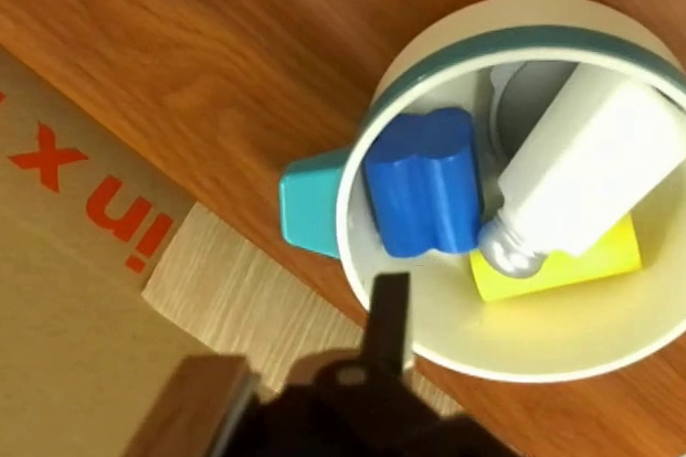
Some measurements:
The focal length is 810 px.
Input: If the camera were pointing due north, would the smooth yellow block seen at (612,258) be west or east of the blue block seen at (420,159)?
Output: east
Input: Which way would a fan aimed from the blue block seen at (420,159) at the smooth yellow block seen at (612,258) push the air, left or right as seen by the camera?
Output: right
